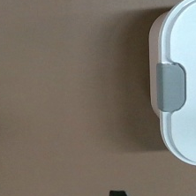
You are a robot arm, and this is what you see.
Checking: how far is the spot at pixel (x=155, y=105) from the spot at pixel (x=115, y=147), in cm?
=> About 16.1 centimeters.
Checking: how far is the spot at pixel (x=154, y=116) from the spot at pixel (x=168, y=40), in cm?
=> About 21.6 centimeters.
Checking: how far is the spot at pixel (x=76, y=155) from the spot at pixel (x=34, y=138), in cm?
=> About 8.5 centimeters.
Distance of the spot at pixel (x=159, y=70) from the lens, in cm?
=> Close to 47.0 centimeters.
